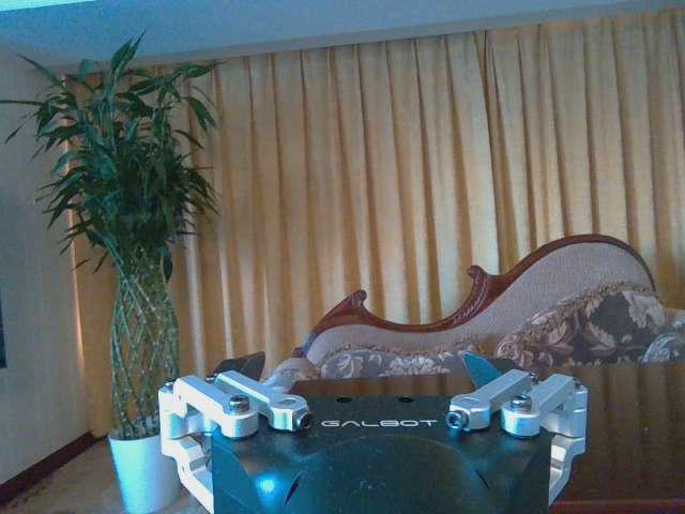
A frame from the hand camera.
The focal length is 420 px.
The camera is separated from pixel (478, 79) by 2.49 metres.
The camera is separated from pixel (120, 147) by 1.83 metres.
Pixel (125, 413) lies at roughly 1.93 metres from the camera.
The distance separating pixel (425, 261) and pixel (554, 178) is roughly 0.92 metres.
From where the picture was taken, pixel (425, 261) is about 2.53 metres away.
